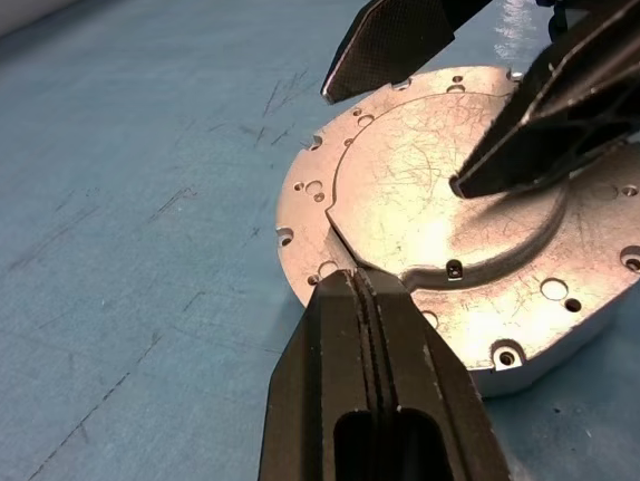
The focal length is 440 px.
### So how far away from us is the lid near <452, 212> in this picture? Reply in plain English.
Depth: 11.0 centimeters.

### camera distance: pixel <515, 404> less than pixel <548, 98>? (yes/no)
no

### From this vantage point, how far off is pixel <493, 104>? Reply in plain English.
12.5 centimeters, roughly.

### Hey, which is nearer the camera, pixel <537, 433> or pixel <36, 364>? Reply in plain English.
Pixel <537, 433> is closest.

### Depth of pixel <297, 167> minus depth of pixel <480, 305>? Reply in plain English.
The gap is 4.3 centimeters.

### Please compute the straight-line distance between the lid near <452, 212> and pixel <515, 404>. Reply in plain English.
Looks like 5.3 centimeters.

